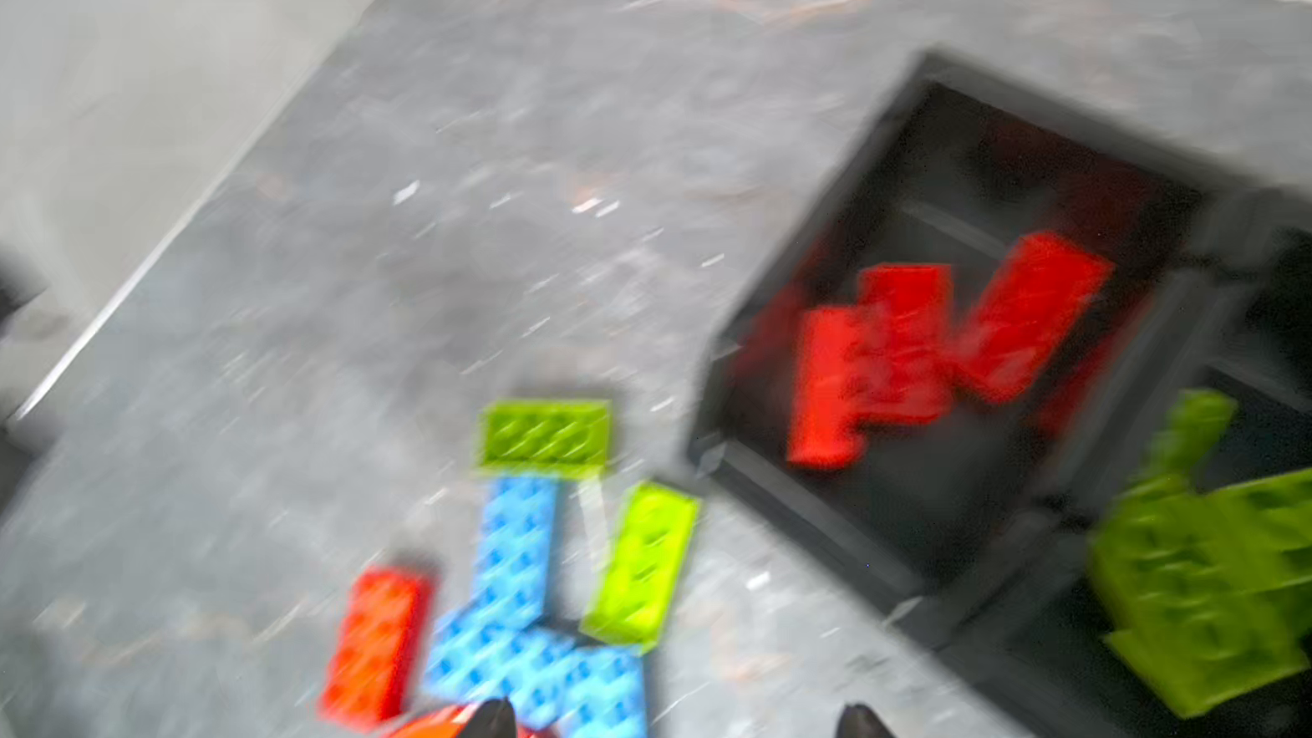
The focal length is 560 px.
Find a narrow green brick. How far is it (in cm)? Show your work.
Position in the image: (623, 618)
Opposite edges: (612, 555), (676, 580)
Size in pixels = √((676 - 612)² + (580 - 555)²) = 69 px
Physical size ≈ 3.3 cm
Depth = focal length · physical size / size in pixels = 560 · 3.3 / 69 = 26.8 cm
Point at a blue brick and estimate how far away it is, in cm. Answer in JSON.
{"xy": [607, 718], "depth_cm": 23.4}
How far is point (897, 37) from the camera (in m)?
0.32
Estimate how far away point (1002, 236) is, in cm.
25.9
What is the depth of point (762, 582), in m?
0.26
